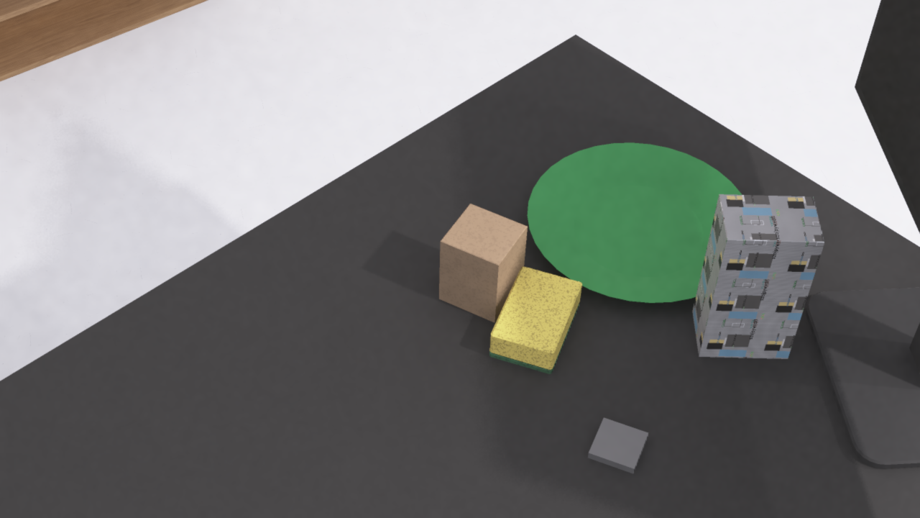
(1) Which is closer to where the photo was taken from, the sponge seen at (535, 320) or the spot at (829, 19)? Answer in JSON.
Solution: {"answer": "sponge seen at (535, 320)"}
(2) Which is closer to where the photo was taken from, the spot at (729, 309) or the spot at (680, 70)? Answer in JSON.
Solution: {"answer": "spot at (729, 309)"}
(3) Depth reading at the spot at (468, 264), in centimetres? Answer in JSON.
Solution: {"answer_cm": 135}
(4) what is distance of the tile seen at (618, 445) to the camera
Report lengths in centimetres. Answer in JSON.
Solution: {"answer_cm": 128}
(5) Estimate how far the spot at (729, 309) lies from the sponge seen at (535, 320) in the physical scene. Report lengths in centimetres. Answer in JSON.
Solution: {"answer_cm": 19}
